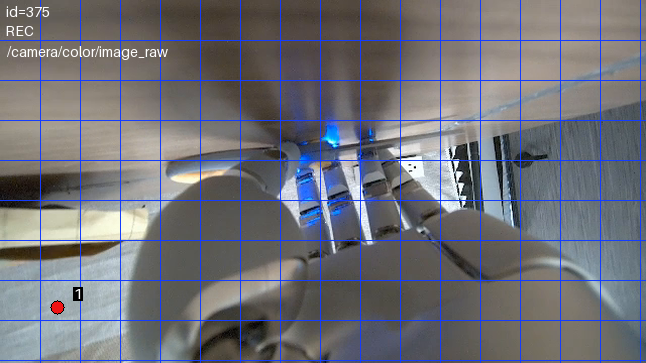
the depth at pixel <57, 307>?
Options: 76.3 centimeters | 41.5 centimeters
41.5 centimeters
